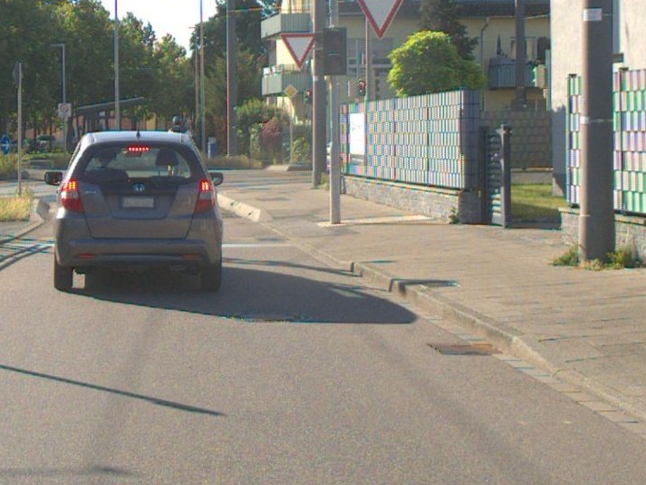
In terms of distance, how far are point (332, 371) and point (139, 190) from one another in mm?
4355

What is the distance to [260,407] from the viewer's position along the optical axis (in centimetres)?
850

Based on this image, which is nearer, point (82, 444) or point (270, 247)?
point (82, 444)

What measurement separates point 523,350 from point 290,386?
2323mm

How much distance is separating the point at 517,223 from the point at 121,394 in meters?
13.9

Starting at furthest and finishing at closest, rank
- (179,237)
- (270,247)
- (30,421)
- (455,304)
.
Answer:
(270,247) > (179,237) > (455,304) > (30,421)

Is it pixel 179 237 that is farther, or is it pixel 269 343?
pixel 179 237

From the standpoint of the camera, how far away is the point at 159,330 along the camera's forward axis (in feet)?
37.9

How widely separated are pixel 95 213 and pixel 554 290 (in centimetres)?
419

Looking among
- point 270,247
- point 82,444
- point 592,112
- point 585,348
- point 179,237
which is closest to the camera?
point 82,444

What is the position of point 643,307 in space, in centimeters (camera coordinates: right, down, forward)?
(249, 47, 1198)

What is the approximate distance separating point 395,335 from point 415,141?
46.2 ft

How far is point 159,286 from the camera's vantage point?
14747 mm

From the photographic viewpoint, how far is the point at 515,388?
9.45 m

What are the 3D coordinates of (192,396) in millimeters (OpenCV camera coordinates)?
(-773, 873, 8736)

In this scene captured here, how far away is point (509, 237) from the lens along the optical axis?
19.5 metres

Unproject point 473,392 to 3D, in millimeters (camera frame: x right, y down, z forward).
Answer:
(908, 873, 9300)

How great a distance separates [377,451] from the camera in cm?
743

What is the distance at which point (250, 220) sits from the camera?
26.2 metres

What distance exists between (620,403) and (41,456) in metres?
3.65

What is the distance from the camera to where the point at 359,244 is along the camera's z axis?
19.8m

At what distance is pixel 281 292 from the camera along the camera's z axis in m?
14.5

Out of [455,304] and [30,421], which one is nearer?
[30,421]
